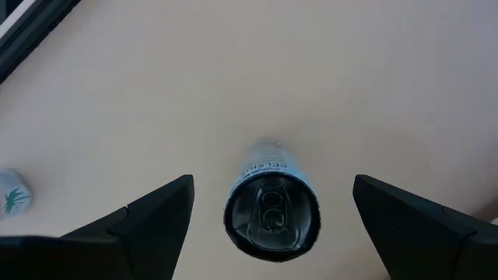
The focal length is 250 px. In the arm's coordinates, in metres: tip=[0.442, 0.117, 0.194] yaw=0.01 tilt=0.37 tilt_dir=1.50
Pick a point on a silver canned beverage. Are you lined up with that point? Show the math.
Silver canned beverage: at (14, 190)
Where the gripper would land: (268, 179)
Error right in the image ≈ -0.278 m
Error up in the image ≈ -0.029 m
Image right, in the arm's axes = (cos(yaw), sin(yaw)) = (cos(0.01), sin(0.01)) = (1.000, 0.010)
Image up, in the arm's axes = (-sin(yaw), cos(yaw)) = (-0.010, 1.000)
Move = error right × image right + error up × image up = -0.278 × (1.000, 0.010) + (-0.029) × (-0.010, 1.000) = (-0.278, -0.032) m
Goal = tip + move = (0.442, 0.117) + (-0.278, -0.032) = (0.164, 0.085) m
Length of the move = √((-0.278)² + (-0.032)²) = 0.280 m
Lined up (within 0.02 m)? 0.280 ≥ 0.02, so no
